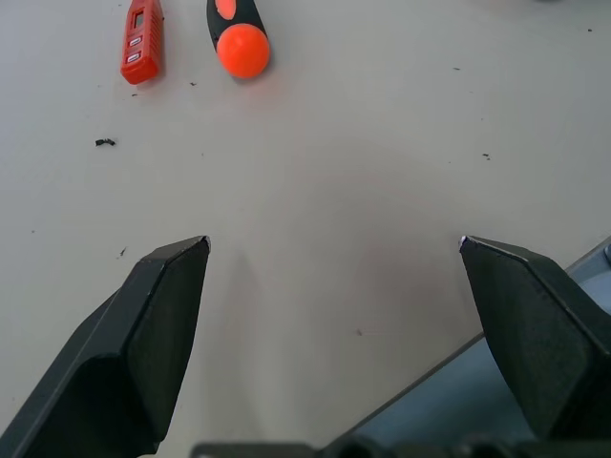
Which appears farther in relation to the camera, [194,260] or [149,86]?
[149,86]

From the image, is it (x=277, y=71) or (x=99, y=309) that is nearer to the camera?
(x=99, y=309)

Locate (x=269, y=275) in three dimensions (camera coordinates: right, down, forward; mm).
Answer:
(-11, 14, 117)

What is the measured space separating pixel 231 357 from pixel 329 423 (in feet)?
0.107

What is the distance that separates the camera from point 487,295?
0.287 feet

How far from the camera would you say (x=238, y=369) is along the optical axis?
4.20 inches

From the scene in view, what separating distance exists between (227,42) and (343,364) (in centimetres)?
13.2

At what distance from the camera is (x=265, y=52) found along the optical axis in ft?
0.520

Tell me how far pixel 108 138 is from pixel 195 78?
1.98 inches

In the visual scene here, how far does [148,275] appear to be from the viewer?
71mm

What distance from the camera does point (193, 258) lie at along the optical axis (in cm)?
9.1

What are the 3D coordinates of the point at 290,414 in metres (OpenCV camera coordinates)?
(-0.004, 0.049, 0.100)

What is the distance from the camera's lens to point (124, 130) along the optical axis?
17.7 cm

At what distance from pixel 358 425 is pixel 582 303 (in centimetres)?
5.9

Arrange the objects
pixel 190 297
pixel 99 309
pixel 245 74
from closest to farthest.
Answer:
pixel 99 309
pixel 190 297
pixel 245 74

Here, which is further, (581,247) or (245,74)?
(245,74)

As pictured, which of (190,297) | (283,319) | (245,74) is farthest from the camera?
(245,74)

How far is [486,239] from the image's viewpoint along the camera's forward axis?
106 millimetres

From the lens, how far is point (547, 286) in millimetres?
68

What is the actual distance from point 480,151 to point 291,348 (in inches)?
3.30

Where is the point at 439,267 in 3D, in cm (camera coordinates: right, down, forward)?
(3.7, 1.0, 10.4)

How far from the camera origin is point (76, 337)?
61 millimetres
